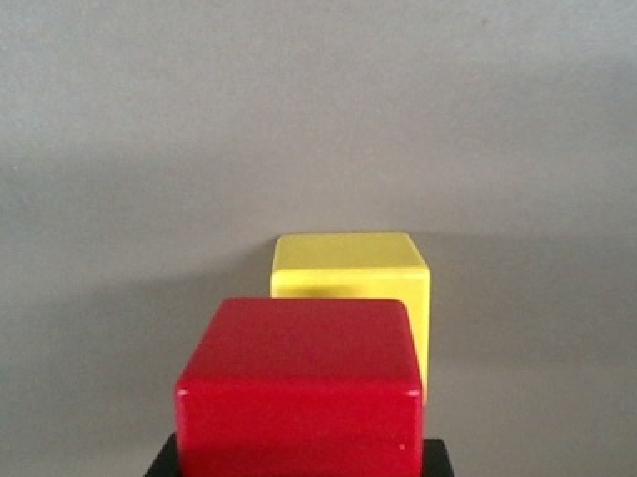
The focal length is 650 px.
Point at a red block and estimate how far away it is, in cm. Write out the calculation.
Pixel: (295, 437)
Opposite edges: (175, 439), (422, 442)
Size in pixels = sqrt((422 - 175)**2 + (442 - 439)**2) = 247 px
Actual size ~ 5.1 cm
Depth = focal length * actual size / size in pixels = 650 * 5.1 / 247 = 13.4 cm
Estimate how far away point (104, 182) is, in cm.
24.3
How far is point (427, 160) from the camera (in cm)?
24.6
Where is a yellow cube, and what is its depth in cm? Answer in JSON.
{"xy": [351, 284], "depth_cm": 20.8}
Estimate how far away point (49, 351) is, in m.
0.259
